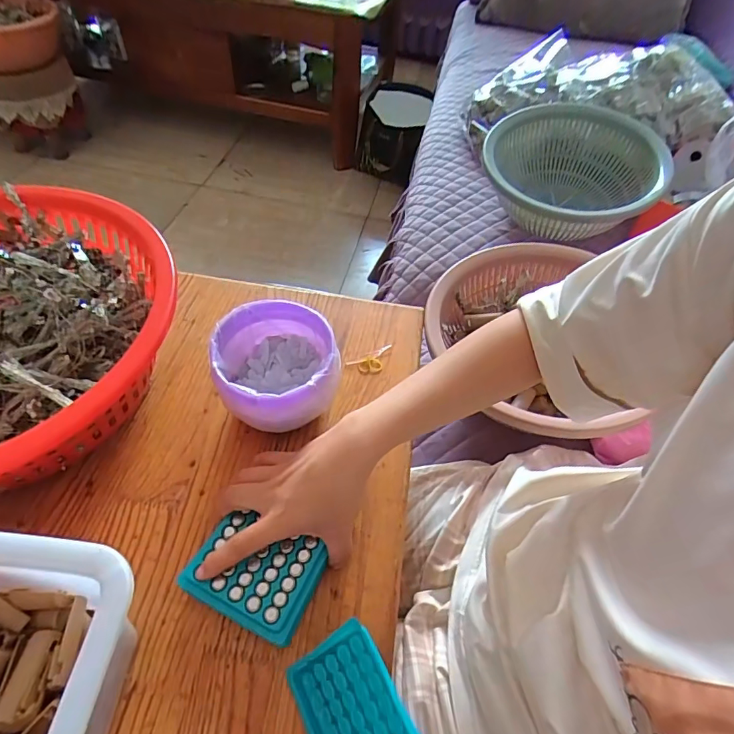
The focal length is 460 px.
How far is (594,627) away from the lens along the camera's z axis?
29.2 centimetres

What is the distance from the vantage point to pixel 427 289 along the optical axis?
30.04 inches

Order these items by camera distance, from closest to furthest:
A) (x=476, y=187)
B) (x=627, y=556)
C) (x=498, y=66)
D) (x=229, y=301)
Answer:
1. (x=627, y=556)
2. (x=229, y=301)
3. (x=476, y=187)
4. (x=498, y=66)

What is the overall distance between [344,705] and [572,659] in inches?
6.12

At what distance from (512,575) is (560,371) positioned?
0.546 feet

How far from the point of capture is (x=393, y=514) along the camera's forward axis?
0.412 m

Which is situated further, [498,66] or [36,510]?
[498,66]

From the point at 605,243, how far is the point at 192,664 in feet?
2.671

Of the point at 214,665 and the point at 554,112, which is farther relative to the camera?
the point at 554,112

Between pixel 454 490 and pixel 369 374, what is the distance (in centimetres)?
15.0

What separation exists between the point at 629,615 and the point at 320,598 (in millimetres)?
220

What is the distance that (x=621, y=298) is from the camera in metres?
0.304

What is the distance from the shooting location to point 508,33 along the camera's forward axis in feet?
4.158

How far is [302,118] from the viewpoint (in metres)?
1.630

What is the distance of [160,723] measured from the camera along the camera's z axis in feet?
1.038

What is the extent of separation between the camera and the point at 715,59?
3.833ft

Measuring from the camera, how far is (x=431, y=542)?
449 millimetres

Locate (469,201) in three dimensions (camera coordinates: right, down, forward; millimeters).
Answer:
(188, -304, 845)

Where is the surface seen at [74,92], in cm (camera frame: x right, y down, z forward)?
(-100.7, -94.5, 158.4)

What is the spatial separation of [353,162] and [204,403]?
4.685 ft

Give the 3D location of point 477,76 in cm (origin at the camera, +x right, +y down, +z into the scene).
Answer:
(28.6, -75.1, 119.1)

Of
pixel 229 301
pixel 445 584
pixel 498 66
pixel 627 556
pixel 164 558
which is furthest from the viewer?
pixel 498 66
